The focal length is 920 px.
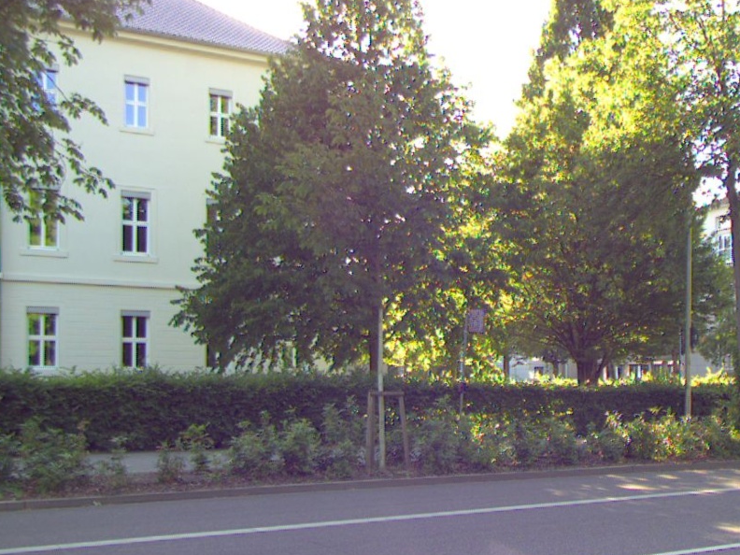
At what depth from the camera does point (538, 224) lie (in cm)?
2399

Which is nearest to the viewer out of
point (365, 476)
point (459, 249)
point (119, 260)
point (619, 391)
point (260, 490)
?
point (260, 490)

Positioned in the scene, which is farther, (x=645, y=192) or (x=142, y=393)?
(x=645, y=192)

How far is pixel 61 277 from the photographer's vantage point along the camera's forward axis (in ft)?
106

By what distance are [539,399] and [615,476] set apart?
359 inches

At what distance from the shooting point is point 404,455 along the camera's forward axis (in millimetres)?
14683

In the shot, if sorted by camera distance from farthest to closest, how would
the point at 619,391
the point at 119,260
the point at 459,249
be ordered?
the point at 119,260 → the point at 619,391 → the point at 459,249

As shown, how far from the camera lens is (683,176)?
18714mm

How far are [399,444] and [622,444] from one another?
16.6 feet

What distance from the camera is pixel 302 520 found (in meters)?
9.23

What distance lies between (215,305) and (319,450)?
33.7 feet

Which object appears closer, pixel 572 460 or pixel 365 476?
pixel 365 476

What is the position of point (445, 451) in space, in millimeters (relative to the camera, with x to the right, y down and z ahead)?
(1215, 2690, 14611)

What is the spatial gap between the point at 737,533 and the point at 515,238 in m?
17.2

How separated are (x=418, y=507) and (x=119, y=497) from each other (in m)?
3.91

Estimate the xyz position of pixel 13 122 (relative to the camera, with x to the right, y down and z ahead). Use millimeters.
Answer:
(-4698, -1940, 12809)

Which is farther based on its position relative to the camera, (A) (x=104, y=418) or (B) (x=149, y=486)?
(A) (x=104, y=418)

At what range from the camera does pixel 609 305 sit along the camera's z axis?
83.0 feet

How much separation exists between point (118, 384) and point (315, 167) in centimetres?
603

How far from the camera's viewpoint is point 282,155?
14157 mm

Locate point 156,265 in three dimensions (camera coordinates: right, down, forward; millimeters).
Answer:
(-7574, -358, 33752)

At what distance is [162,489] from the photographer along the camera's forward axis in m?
12.1

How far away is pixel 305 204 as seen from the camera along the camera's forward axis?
14.3 metres
